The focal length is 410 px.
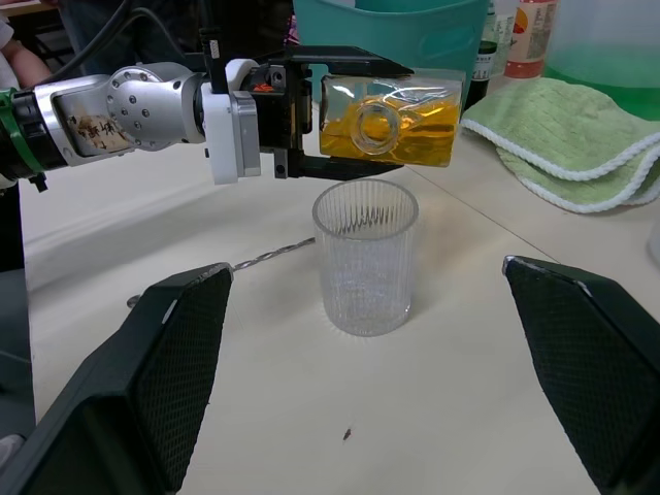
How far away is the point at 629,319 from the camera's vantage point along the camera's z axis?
66 millimetres

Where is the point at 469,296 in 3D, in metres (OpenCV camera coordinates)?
(0.108, 0.041, 0.318)

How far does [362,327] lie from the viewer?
0.29 meters

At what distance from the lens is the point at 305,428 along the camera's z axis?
0.25 meters

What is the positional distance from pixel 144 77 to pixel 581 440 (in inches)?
11.61

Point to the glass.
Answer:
(364,258)

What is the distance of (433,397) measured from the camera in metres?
0.26

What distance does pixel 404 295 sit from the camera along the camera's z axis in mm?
281

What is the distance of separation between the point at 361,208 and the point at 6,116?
0.820 feet

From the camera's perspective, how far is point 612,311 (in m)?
0.07

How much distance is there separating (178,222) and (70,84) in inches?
6.33

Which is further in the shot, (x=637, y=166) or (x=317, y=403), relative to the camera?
(x=637, y=166)

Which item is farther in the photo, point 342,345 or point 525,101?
point 525,101

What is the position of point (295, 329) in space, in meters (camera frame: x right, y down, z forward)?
(-0.028, 0.064, 0.305)

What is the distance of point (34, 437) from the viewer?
0.05 meters

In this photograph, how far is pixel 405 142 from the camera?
0.809ft

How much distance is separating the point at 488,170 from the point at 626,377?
1.388ft

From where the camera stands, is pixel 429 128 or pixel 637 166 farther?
pixel 637 166
